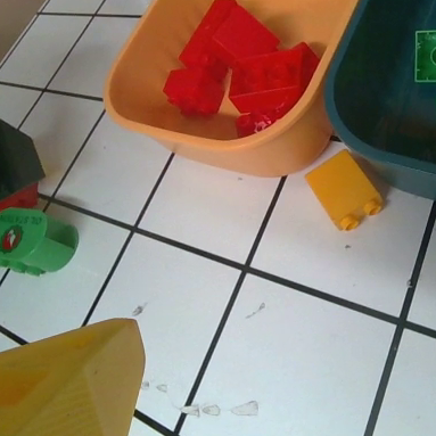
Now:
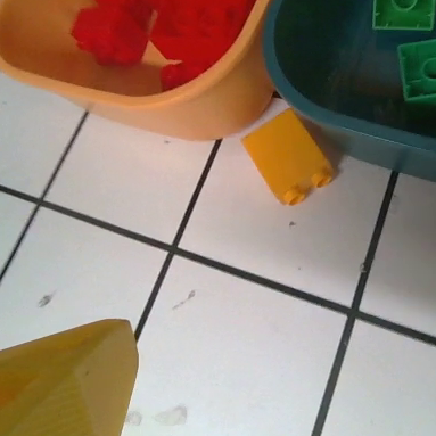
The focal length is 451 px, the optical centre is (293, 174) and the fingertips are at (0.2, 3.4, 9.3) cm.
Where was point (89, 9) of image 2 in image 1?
[178, 70]
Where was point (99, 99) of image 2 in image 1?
[185, 141]
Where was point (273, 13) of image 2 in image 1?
[334, 70]
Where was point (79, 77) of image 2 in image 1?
[169, 125]
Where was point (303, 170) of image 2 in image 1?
[357, 201]
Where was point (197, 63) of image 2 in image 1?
[266, 112]
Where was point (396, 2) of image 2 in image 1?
[434, 60]
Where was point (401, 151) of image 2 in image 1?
out of view
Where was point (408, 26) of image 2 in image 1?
out of view
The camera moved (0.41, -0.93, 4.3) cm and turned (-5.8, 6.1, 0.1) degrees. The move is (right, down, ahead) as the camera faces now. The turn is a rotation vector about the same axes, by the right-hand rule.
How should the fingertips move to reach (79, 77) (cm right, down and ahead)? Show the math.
Match in image 1: (169, 125)
Lens distortion: small
With the camera's turn undone = (169, 125) rotated by (5.8, -6.1, -0.1) degrees = (113, 76)
Disparity in x = 113 - 79 = 34 px
Pixels from centre = 113 - 293 = -180 px
Depth = (focal length * move right - pixels from centre * move ahead) / disparity = (451 * 0.41 - (-180) * 4.3) / 34 = (184.91 - (-774)) / 34 = 958.91 / 34 = 28.2 cm
Right of the camera = (x - centre x) * depth / focal length = (79 - 293) * 28.2 / 451 = -13.4 cm
Down from the camera = (y - centre y) * depth / focal length = (77 - 174) * 28.2 / 451 = -6.1 cm
From the fingertips = (right, down, depth) - fingertips = (-13.4, -6.1, 28.2) - (0.2, 3.4, 9.3) = (-13.6, -9.5, 18.9) cm
Is that point where the fingertips would close? no
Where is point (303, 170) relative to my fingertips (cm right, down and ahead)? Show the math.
Match in image 1: (357, 201)
Lens distortion: small
With the camera's turn undone = (357, 201) rotated by (5.8, -6.1, -0.1) degrees = (308, 155)
Disparity in y = 155 - 170 = -15 px
Pixels from centre = 155 - 174 = -19 px
Depth = (focal length * move down - pixels from centre * move ahead) / disparity = (451 * (-0.93) - (-19) * 4.3) / (-15) = (-419.43 - (-81.7)) / (-15) = -337.73 / (-15) = 22.5 cm
Right of the camera = (x - centre x) * depth / focal length = (303 - 293) * 22.5 / 451 = 0.5 cm
Down from the camera = (y - centre y) * depth / focal length = (170 - 174) * 22.5 / 451 = -0.2 cm
From the fingertips = (right, down, depth) - fingertips = (0.5, -0.2, 22.5) - (0.2, 3.4, 9.3) = (0.3, -3.6, 13.2) cm
Is that point where the fingertips would close? no
